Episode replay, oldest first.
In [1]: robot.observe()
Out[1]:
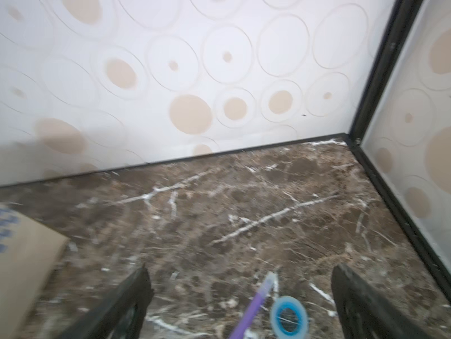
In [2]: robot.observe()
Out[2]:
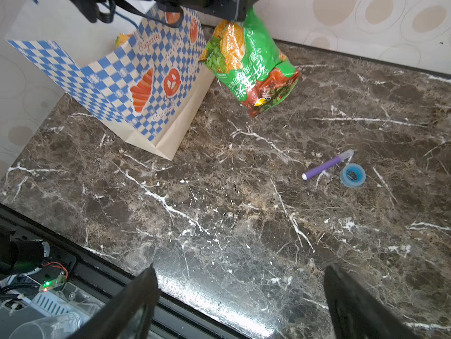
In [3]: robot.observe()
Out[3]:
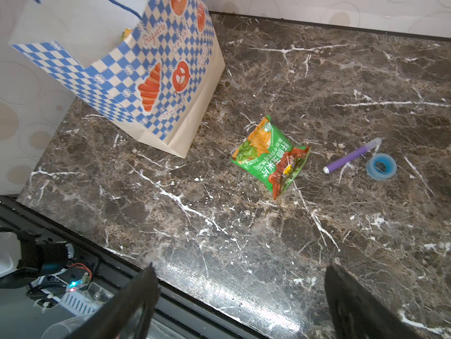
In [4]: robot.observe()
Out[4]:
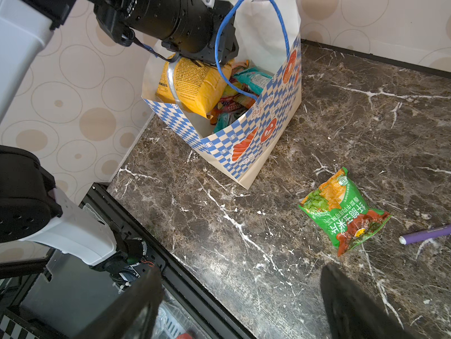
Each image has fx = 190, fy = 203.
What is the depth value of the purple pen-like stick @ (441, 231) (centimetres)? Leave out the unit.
32.7
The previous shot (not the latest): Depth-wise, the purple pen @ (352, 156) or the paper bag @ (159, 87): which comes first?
paper bag
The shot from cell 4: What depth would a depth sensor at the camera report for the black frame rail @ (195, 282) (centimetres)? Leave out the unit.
49.4
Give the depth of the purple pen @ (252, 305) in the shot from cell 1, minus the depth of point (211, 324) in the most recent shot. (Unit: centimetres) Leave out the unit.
-17.7
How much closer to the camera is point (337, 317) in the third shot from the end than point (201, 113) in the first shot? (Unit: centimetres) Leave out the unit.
39.4
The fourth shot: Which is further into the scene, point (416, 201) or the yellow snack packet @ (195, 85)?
point (416, 201)
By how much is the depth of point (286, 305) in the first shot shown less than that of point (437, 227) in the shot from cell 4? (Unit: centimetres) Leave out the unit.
7.0
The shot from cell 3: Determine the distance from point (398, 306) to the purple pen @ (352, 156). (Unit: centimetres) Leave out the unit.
26.5
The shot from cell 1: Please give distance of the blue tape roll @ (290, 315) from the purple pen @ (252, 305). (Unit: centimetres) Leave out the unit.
5.2
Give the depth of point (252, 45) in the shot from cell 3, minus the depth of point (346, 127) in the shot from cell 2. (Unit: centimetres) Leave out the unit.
8.4
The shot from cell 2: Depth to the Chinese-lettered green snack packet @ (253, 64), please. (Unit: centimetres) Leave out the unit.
24.8
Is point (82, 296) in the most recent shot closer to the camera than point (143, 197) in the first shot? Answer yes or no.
No.
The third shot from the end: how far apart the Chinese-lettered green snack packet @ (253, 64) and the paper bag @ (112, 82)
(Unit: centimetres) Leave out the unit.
20.3
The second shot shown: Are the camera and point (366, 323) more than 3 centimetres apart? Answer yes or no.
Yes.
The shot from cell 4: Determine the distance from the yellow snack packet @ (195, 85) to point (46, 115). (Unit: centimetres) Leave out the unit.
49.4
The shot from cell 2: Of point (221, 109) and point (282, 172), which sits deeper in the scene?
point (221, 109)
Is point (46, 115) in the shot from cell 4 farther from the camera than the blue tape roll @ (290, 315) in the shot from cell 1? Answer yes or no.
Yes.
